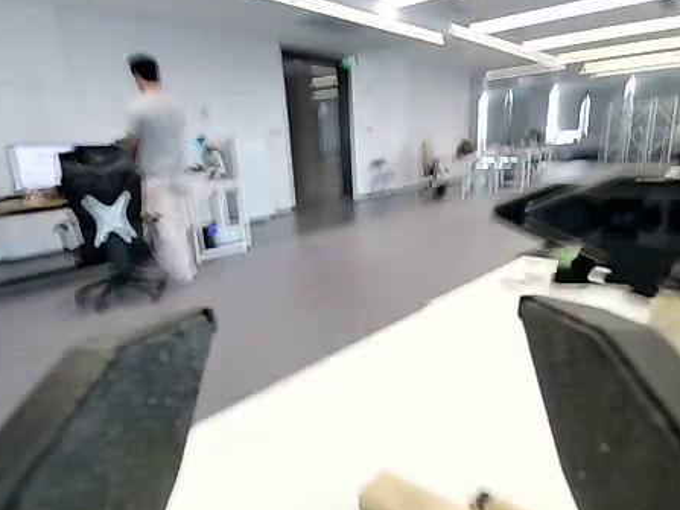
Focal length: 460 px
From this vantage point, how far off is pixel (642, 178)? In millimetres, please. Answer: 184 millimetres
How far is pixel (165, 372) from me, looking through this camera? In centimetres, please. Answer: 8 centimetres
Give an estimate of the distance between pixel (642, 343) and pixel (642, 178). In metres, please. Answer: 0.14 metres
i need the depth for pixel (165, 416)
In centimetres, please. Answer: 8 centimetres
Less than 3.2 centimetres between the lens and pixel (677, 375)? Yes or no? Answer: no
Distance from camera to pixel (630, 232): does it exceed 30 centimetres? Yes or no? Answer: no
